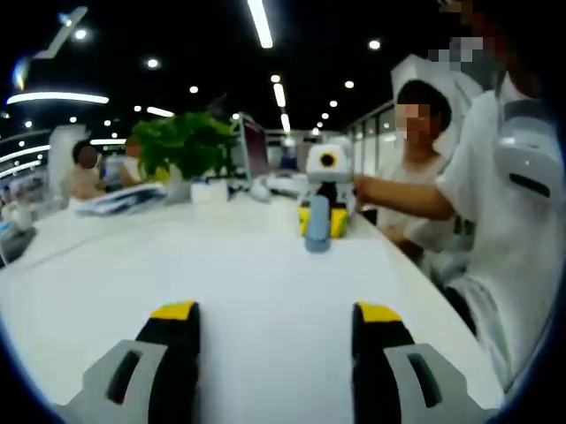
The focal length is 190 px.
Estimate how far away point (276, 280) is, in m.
0.160
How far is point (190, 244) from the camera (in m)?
0.223
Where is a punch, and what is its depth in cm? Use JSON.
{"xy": [317, 231], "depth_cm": 19.4}
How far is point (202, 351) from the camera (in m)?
0.082
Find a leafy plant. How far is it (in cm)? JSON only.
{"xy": [186, 146], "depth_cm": 40.2}
